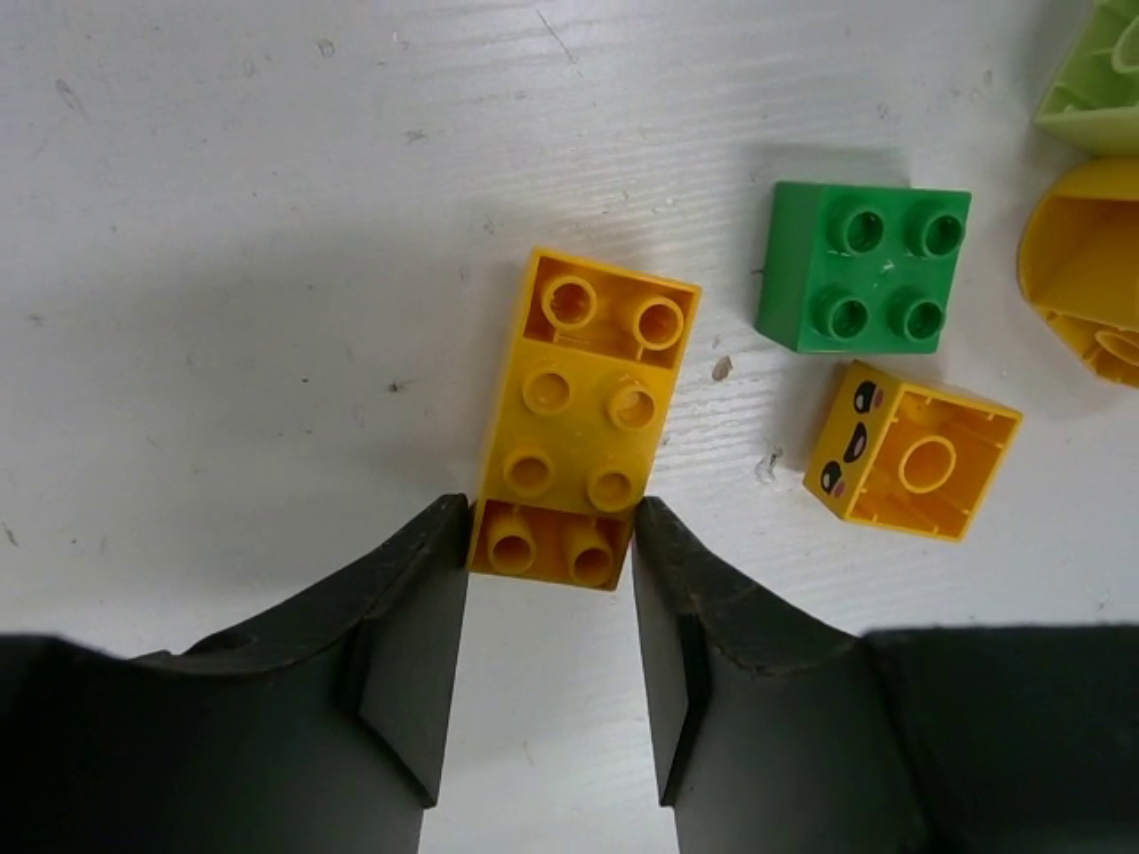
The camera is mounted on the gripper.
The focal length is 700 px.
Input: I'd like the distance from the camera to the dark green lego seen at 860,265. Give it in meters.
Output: 0.130 m.
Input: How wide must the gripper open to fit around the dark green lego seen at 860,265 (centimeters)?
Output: 3.6 cm.
